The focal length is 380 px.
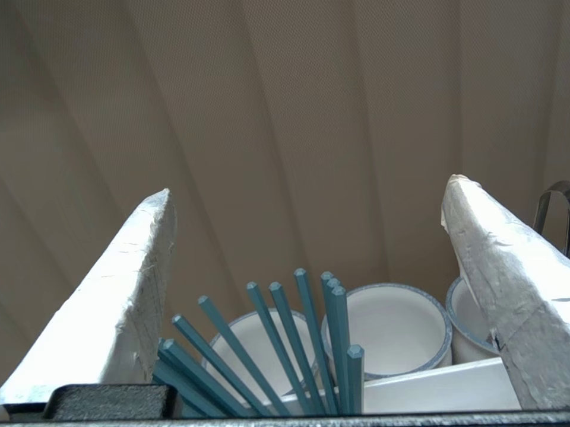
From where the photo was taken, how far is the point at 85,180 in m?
0.317

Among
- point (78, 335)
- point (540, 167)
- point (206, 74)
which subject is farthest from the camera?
point (540, 167)

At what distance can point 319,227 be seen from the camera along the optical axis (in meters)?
0.361

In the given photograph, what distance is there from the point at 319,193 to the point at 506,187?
0.179 metres

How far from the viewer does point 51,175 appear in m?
0.312

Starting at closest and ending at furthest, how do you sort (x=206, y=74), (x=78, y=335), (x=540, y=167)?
(x=78, y=335) → (x=206, y=74) → (x=540, y=167)

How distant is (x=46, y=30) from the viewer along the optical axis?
258 millimetres

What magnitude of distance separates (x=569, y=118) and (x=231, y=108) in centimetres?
28.7

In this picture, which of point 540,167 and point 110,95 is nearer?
point 110,95

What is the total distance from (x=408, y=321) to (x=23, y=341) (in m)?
0.404

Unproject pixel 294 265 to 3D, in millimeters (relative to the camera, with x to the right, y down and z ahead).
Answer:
(10, 52, 382)

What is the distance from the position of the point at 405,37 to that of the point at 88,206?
11.43 inches

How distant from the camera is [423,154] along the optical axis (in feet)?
1.086

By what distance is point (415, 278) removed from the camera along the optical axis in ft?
1.341

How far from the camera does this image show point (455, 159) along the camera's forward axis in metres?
0.336

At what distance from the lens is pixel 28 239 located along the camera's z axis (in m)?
0.341

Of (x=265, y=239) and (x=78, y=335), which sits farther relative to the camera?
(x=265, y=239)

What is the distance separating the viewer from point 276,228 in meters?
0.357

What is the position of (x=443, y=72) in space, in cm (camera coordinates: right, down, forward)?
(12.3, -10.9, 29.5)

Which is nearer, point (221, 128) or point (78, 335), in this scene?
point (78, 335)

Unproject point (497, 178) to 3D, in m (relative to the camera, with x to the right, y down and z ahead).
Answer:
(0.197, -0.032, 0.352)

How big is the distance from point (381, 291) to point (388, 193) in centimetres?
11.5
